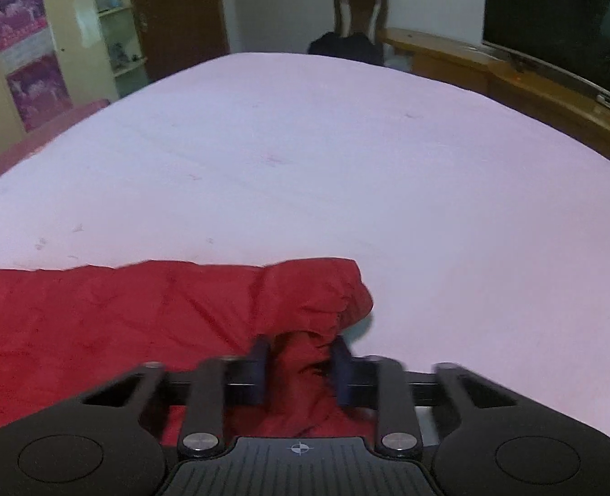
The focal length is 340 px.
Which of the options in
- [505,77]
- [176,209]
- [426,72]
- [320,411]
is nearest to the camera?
[320,411]

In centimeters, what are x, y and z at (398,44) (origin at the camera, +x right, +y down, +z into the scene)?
(40.6, -88.8, 124.1)

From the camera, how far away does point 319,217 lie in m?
0.234

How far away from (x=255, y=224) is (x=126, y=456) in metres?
0.196

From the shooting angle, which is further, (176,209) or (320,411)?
(176,209)

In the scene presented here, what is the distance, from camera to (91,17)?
59.78 inches

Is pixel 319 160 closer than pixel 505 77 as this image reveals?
Yes

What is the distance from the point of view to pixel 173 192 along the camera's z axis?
0.278 metres

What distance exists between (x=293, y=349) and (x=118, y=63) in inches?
110.03

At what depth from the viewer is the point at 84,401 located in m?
0.064

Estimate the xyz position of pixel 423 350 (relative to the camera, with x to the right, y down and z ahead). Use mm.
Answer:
(60, 51, 158)

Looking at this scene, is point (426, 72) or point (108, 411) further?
point (426, 72)

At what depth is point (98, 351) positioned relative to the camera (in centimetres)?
15.9

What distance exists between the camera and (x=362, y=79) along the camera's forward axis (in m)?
0.451

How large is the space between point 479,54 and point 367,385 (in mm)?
1518

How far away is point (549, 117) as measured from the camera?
91.1cm

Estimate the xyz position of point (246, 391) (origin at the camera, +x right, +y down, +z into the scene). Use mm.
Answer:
(-17, 41, 89)

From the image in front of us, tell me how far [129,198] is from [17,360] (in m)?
0.176

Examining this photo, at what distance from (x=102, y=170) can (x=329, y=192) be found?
0.269 meters

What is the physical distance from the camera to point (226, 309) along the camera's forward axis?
174mm

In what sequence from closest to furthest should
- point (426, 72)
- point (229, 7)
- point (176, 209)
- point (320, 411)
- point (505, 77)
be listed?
point (320, 411) → point (176, 209) → point (505, 77) → point (426, 72) → point (229, 7)

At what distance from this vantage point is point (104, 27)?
184.8 centimetres

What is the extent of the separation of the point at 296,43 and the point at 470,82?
163.0 centimetres
